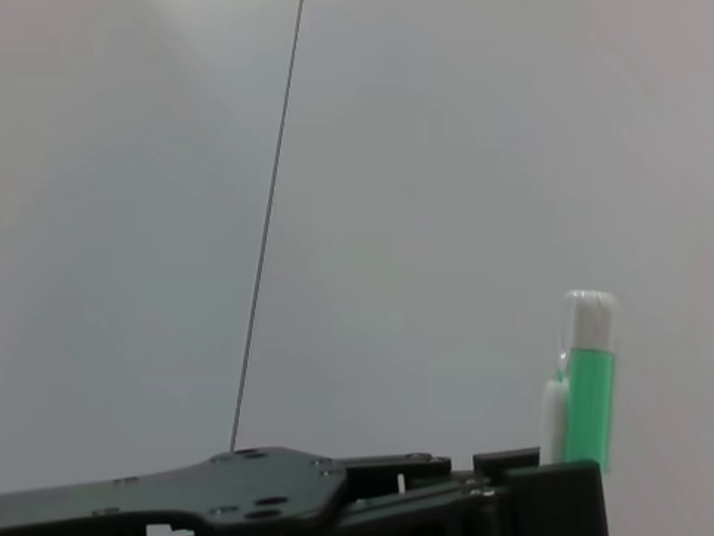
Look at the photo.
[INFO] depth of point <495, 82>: 67 cm
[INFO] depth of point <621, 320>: 55 cm
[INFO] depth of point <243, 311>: 68 cm
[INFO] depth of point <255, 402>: 64 cm
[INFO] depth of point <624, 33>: 64 cm
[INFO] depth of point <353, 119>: 71 cm
